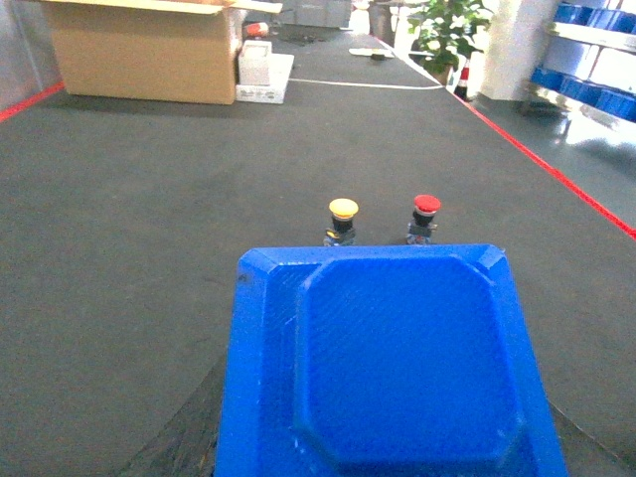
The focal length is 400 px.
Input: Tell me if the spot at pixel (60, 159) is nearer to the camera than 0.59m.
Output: no
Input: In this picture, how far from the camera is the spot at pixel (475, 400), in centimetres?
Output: 6.1cm
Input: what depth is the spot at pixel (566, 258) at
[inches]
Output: 25.0in
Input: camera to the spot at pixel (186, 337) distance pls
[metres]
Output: 0.444m
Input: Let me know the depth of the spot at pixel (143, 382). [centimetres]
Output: 39.6cm
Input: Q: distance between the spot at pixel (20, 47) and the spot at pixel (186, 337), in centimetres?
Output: 108.4cm
